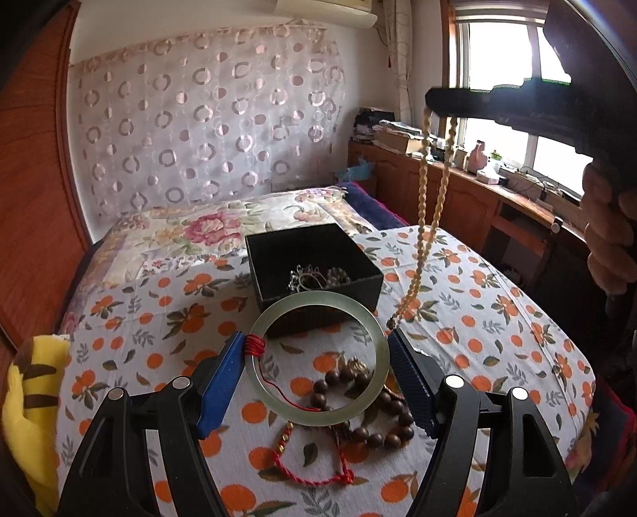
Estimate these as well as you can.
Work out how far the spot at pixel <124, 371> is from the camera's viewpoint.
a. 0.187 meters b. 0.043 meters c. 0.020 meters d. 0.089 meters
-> a.
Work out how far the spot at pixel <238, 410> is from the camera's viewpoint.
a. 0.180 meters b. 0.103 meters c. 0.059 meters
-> a.
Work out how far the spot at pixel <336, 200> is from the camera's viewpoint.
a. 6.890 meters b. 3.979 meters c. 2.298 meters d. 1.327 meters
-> d.
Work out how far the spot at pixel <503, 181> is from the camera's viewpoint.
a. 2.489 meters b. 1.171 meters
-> b.
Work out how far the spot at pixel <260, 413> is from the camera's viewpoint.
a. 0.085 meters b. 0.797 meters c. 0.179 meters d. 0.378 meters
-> c.
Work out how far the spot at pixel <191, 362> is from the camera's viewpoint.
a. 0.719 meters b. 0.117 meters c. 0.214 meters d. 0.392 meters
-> c.
